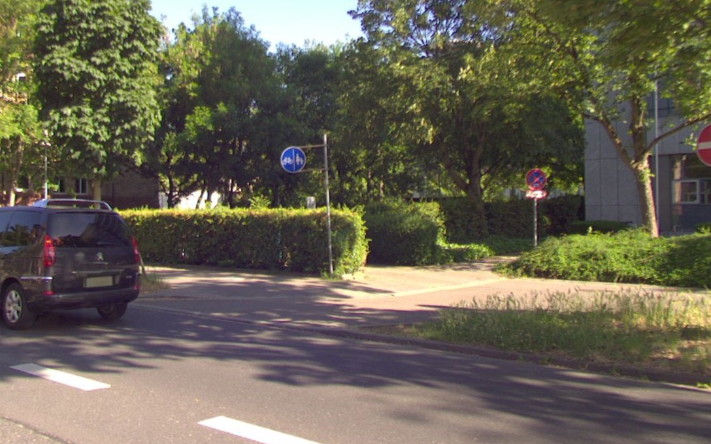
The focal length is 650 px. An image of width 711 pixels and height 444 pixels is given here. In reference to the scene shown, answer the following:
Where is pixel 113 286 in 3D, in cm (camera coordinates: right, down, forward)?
(-307, 81, 797)

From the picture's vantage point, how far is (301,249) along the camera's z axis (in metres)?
15.8

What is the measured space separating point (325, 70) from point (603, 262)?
34.6m

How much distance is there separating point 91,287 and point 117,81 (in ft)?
21.6

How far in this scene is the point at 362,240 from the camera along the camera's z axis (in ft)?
53.5

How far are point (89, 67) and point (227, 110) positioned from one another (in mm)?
21794

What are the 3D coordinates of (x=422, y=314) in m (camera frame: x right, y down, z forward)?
(1.06, 1.47, 11.02)

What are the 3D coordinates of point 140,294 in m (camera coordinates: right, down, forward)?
(-2.88, 0.95, 8.47)

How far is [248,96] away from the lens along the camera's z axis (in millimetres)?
34483

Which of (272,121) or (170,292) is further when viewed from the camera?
(272,121)

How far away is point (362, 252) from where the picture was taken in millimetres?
16284

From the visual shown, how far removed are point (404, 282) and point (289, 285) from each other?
3341 millimetres

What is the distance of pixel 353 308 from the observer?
11813 mm

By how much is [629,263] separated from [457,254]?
229 inches

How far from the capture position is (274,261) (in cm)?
1648

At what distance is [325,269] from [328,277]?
22 cm

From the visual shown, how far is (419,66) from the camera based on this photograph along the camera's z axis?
25289 mm

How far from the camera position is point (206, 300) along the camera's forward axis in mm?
12676

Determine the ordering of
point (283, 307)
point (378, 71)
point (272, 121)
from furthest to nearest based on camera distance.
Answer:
point (272, 121) → point (378, 71) → point (283, 307)

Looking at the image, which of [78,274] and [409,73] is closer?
[78,274]

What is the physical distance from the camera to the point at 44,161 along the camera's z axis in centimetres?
3618

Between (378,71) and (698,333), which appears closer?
(698,333)

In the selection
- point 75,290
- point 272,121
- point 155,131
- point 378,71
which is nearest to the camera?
point 75,290
